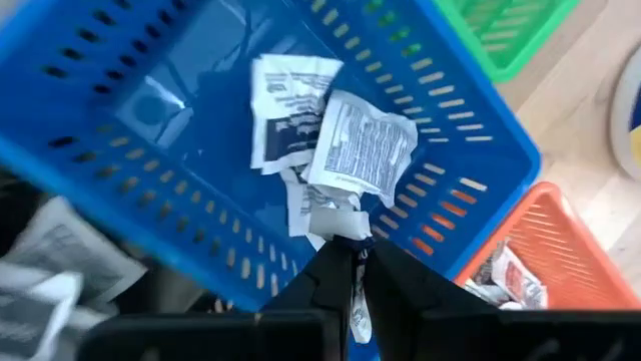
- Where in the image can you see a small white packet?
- (336, 218)
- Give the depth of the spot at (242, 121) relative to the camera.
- Around 14.6 centimeters
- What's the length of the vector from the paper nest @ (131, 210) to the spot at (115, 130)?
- I don't see the paper nest anywhere in the frame.
